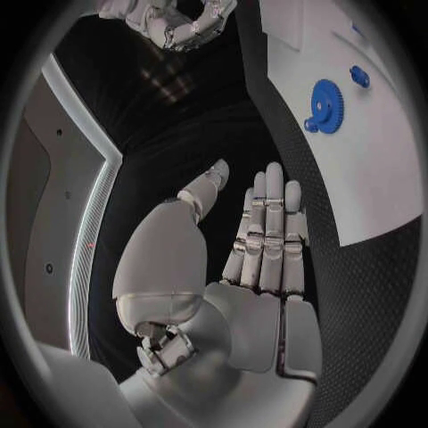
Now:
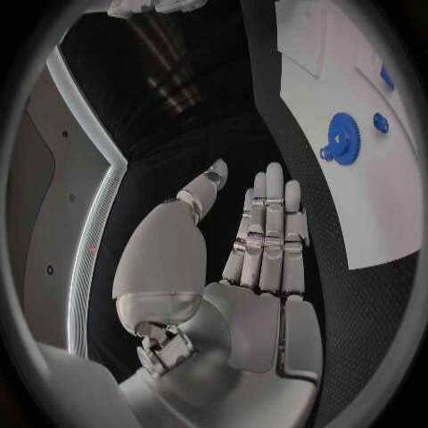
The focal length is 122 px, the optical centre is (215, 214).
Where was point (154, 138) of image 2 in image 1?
[148, 130]
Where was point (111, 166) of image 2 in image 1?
[106, 160]
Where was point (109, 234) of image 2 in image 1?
[106, 229]
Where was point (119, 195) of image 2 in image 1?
[115, 189]
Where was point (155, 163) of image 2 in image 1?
[150, 155]
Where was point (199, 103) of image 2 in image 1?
[193, 92]
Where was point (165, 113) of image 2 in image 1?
[158, 104]
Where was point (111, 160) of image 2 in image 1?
[105, 155]
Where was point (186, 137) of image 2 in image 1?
[180, 127]
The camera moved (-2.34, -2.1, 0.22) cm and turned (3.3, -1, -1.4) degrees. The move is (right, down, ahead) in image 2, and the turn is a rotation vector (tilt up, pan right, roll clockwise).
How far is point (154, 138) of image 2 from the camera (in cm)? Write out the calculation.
In image 1: (148, 130)
Lens distortion: too large to triangulate
Depth ~ 126.9 cm
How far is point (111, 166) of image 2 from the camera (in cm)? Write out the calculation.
In image 1: (106, 160)
Lens distortion: too large to triangulate
Depth ~ 120.6 cm
